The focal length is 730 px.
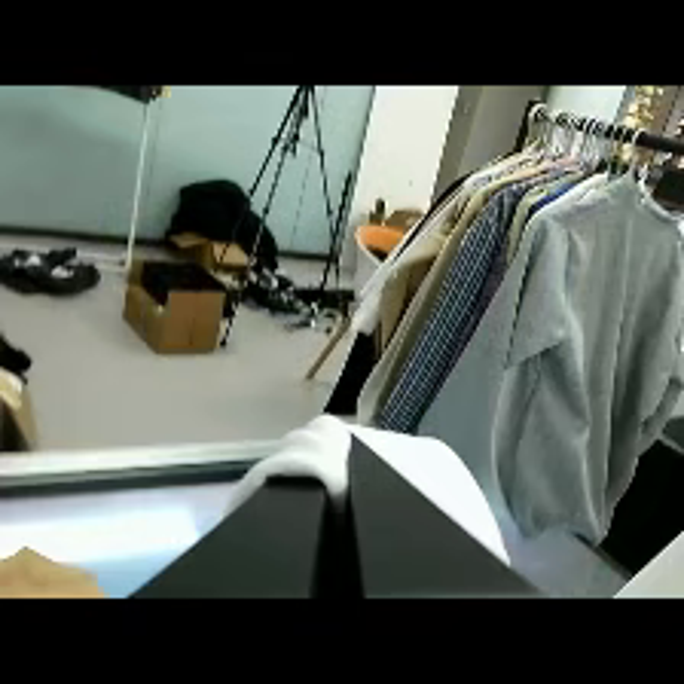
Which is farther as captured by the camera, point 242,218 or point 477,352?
point 242,218

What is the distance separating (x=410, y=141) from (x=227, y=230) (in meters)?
1.026

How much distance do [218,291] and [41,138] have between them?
1007mm

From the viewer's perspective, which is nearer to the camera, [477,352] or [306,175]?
[477,352]

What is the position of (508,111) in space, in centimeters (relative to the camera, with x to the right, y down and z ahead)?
(95.0, -121.6, 367.6)

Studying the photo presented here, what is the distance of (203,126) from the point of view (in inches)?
133.16

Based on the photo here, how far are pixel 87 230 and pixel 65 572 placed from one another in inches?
106.60

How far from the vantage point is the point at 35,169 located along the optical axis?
3.234 m

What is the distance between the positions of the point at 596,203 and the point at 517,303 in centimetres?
19.5

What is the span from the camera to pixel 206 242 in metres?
3.528

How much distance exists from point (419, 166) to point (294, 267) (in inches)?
32.35

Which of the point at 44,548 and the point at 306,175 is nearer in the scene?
the point at 44,548

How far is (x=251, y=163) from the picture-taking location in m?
3.524

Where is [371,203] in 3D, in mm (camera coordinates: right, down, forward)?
(266, -771, 3752)

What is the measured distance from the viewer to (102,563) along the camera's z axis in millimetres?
1012

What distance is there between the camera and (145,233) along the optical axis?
3497mm

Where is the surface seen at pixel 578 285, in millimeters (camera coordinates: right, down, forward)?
(401, -105, 1132)

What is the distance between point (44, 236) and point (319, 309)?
1371 millimetres

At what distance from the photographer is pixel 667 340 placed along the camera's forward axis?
1.143 metres

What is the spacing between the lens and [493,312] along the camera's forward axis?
43.93 inches

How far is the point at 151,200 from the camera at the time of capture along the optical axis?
345.1 centimetres
